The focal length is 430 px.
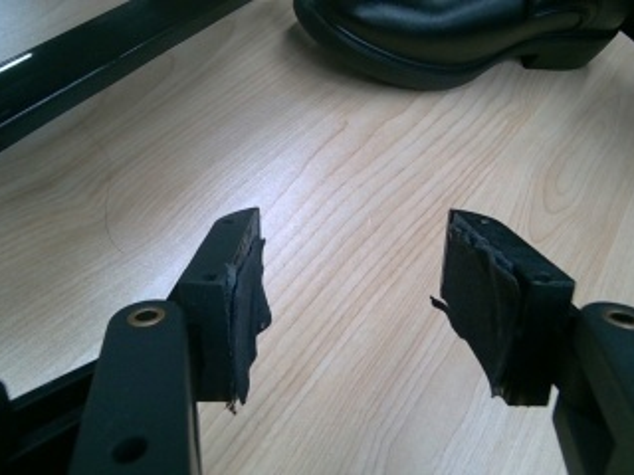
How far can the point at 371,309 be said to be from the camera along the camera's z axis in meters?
0.206

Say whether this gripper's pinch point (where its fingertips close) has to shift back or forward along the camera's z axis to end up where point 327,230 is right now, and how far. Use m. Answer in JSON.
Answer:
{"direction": "forward", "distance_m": 0.106}

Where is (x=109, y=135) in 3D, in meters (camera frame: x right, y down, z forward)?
(-0.099, -0.049, 0.204)

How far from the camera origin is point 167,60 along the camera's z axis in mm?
234

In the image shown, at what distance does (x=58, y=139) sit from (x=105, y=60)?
0.157ft

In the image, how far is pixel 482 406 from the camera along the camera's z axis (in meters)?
0.202

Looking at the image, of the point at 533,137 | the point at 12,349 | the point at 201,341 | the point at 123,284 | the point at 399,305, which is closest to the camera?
the point at 201,341

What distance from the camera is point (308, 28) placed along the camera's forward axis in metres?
0.244

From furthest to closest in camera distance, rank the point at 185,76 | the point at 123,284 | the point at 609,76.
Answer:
the point at 609,76 > the point at 185,76 > the point at 123,284

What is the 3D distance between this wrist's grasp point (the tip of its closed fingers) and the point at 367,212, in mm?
121

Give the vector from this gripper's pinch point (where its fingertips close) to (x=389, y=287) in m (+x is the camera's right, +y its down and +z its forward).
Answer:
(0.027, 0.023, 0.103)

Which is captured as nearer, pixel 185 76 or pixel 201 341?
pixel 201 341

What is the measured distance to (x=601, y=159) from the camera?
0.317 meters

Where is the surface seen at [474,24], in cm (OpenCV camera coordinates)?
(9.5, -12.8, 25.9)

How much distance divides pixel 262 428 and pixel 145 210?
0.106 m

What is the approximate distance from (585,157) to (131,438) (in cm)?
35.0

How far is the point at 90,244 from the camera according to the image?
0.587ft

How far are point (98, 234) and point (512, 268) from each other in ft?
0.543

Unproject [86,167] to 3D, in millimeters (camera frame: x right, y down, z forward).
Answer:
(-105, -32, 193)

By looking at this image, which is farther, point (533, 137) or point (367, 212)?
point (533, 137)

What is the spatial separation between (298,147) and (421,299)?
10.4 cm

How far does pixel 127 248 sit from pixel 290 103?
123mm

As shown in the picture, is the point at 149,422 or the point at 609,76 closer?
the point at 149,422

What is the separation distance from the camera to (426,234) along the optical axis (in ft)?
0.777

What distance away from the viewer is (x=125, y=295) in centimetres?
17.5

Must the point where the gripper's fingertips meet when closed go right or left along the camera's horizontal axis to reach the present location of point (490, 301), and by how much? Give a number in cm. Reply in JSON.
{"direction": "right", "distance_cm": 2.6}

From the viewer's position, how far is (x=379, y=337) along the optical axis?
0.201 m
